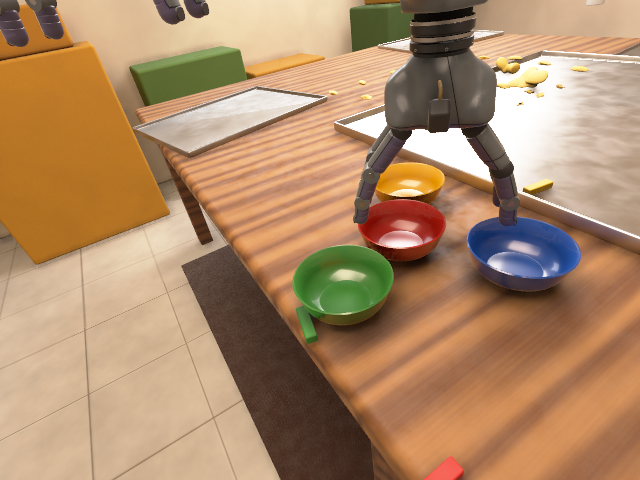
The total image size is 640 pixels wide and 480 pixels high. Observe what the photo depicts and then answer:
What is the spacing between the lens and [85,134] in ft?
5.789

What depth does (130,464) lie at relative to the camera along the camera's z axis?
101.4cm

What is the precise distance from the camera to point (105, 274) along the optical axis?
5.820ft

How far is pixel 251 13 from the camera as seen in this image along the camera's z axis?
2.379 m

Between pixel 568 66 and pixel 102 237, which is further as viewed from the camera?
pixel 102 237

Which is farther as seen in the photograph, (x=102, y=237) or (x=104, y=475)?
(x=102, y=237)

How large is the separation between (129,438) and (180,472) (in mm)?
223

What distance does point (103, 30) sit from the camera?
2.018 metres

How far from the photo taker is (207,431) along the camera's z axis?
1.062 m

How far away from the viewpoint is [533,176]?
60.6cm

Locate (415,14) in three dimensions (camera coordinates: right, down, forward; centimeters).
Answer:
(9.0, -21.1, 32.7)

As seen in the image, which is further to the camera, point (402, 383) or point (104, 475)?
point (104, 475)

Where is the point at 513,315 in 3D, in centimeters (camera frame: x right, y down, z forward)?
(21.7, 8.5, 39.2)

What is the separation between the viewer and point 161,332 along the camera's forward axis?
1.409 meters

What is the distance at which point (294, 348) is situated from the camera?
1.252 metres

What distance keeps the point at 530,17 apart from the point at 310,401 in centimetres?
325.8

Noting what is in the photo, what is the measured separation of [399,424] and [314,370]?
90.3cm

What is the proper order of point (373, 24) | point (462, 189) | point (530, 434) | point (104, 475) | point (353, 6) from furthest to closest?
point (353, 6) > point (373, 24) > point (104, 475) > point (462, 189) > point (530, 434)

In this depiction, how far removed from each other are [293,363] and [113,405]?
0.619 m

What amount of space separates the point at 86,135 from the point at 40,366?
1.107 meters

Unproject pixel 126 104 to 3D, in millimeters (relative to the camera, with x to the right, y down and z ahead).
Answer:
(-1243, -871, 2240)

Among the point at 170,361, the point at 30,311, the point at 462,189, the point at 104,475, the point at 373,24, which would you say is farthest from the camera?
the point at 373,24

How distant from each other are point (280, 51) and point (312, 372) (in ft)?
7.709
